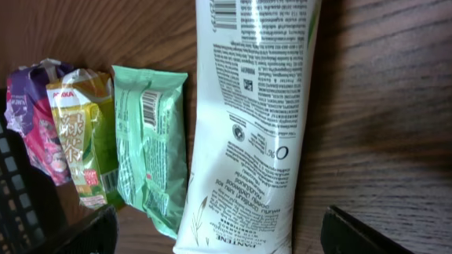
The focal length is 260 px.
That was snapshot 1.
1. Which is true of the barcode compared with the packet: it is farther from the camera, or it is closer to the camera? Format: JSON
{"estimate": "closer"}
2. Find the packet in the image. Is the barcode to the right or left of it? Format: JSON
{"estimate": "right"}
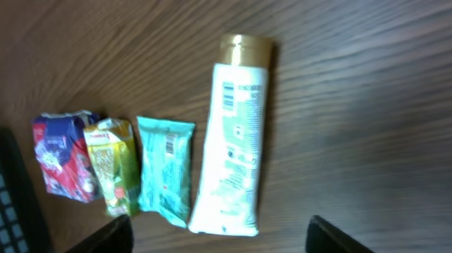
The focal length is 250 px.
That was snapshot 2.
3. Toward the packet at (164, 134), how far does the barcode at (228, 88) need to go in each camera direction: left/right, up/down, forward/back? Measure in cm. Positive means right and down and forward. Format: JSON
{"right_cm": -7.3, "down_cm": 3.8, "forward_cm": 8.6}
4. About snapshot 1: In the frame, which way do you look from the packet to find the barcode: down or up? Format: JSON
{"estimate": "up"}
